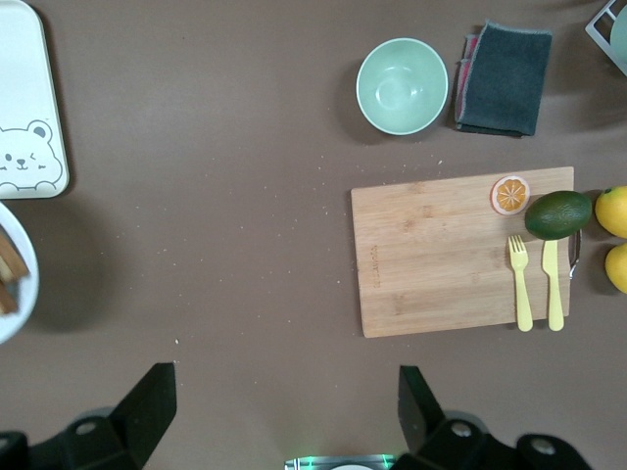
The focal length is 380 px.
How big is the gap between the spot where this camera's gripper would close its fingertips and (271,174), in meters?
0.434

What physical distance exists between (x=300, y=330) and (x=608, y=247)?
0.505 metres

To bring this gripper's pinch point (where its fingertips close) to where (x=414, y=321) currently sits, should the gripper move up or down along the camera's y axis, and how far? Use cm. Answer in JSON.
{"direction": "down", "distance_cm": 7.4}

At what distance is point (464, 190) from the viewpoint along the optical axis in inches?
21.87

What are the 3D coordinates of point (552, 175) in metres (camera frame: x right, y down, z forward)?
(0.346, -0.089, 0.552)

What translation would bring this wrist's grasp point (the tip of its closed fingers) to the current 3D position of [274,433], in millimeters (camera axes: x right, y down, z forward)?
(-61, 283, 494)

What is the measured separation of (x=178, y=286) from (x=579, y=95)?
66.6 centimetres

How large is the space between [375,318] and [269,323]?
17.0 cm

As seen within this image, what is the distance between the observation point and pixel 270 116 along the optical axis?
549mm

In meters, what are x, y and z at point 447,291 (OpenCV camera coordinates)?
(0.204, 0.085, 0.587)

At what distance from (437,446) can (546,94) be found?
1.962 feet

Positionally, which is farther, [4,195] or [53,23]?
[4,195]

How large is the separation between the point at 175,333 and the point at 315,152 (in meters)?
0.369

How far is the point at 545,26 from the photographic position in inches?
20.71

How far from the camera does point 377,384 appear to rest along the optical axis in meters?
0.638

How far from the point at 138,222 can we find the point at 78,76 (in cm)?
22.2

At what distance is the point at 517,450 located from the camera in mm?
98

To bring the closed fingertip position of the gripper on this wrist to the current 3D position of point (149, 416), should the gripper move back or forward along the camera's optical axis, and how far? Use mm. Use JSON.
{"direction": "back", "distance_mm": 38}

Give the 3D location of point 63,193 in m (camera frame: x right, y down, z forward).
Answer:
(-0.384, -0.066, 0.571)

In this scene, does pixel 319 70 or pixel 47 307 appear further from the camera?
pixel 47 307

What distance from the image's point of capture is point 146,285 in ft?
1.972

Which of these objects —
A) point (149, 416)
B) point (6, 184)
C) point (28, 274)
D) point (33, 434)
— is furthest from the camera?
point (33, 434)

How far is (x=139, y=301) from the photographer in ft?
1.988

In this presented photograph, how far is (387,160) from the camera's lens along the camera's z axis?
562 millimetres

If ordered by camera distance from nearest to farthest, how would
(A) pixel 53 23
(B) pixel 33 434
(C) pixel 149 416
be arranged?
(C) pixel 149 416, (A) pixel 53 23, (B) pixel 33 434

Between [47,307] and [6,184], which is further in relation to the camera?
[47,307]

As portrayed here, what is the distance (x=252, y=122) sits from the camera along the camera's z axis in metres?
0.551
